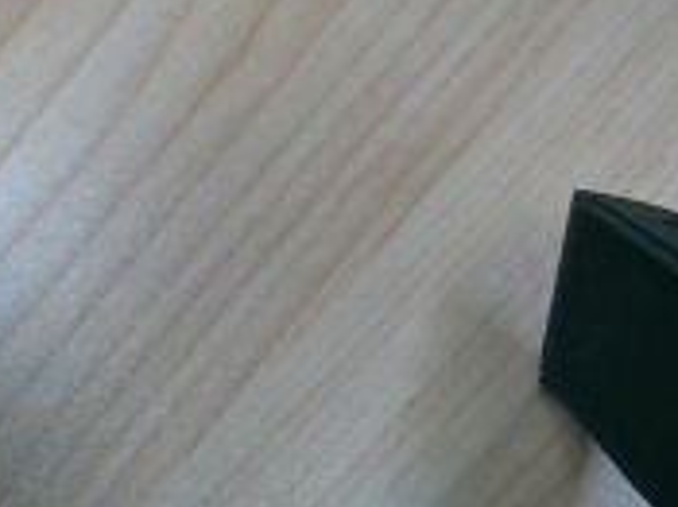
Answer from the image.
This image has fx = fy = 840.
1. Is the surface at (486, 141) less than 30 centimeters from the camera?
yes
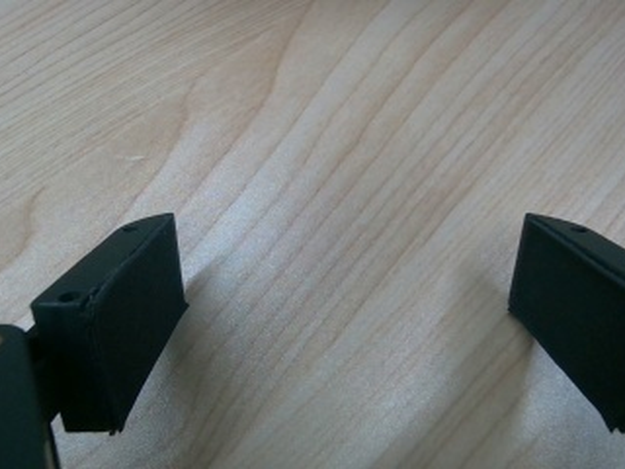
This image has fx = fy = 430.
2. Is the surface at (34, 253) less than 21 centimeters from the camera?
yes
